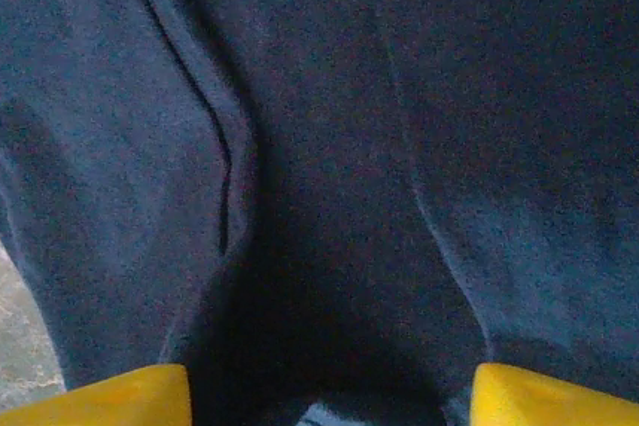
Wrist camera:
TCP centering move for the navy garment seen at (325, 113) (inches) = 0.0 to the left, 1.2 up
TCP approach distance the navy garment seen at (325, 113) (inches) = 1.9
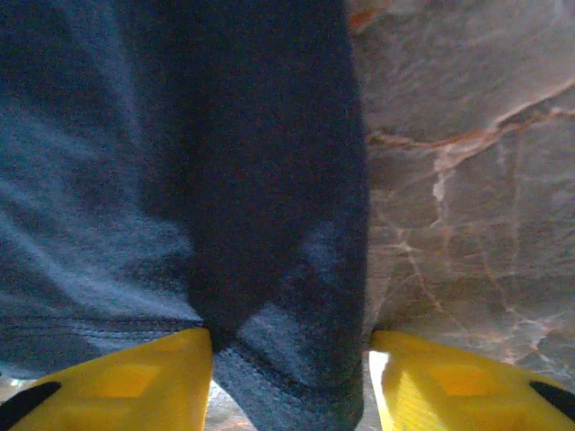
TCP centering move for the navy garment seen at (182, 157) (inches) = 0.8 to the left, 2.1 up
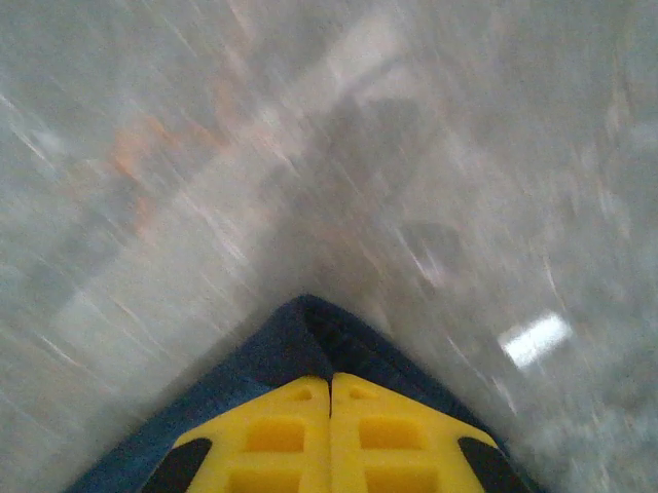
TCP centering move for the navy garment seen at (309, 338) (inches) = 0.2 to the left, 0.3 up
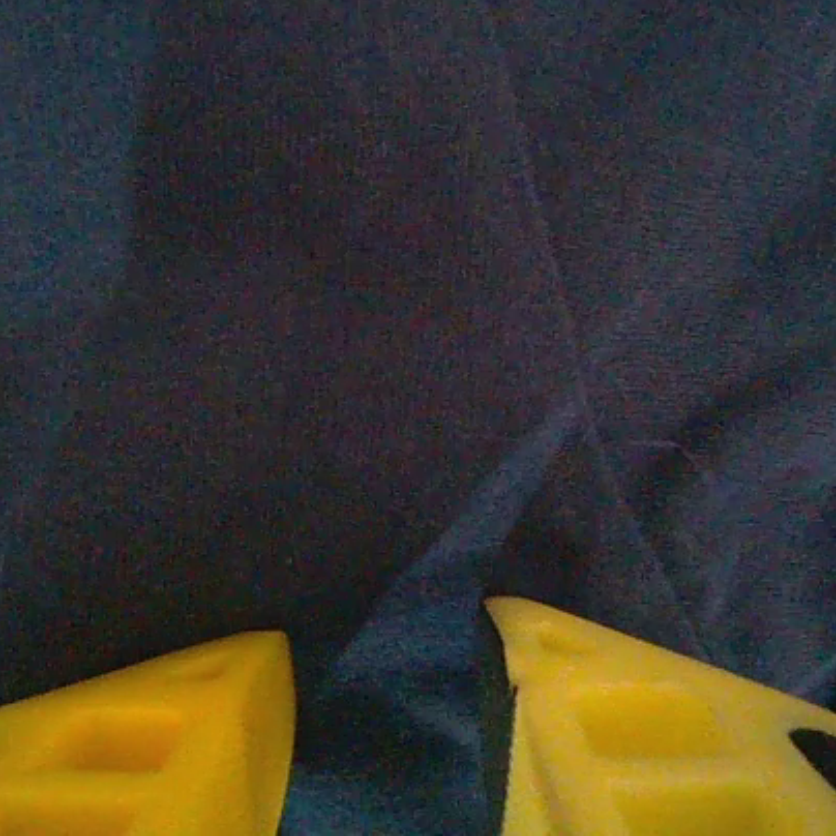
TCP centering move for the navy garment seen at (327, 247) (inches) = 0.2 to the left, 1.7 up
